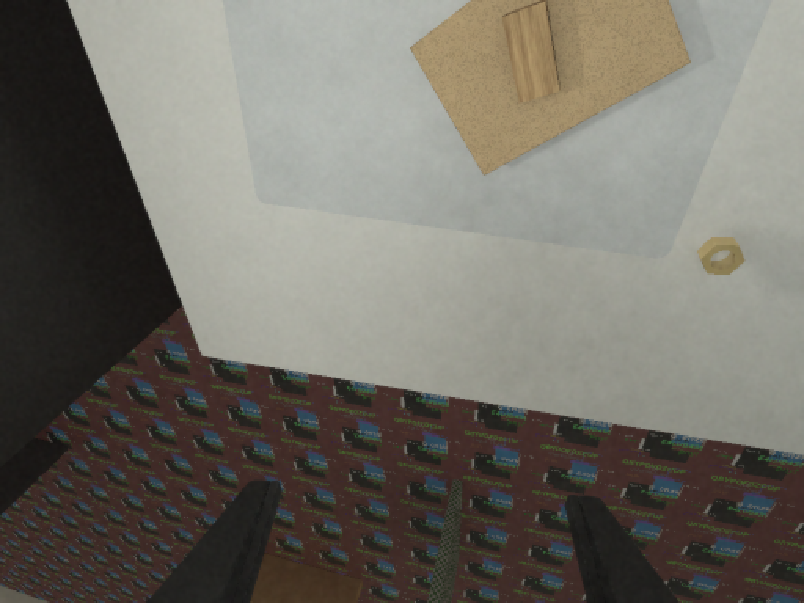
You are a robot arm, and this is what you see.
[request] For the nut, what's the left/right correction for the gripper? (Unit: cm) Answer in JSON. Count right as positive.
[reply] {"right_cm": 23.3}
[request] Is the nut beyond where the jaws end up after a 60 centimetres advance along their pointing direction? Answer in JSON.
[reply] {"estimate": false}
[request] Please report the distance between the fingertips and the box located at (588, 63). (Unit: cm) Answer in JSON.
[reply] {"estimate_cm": 27.9}
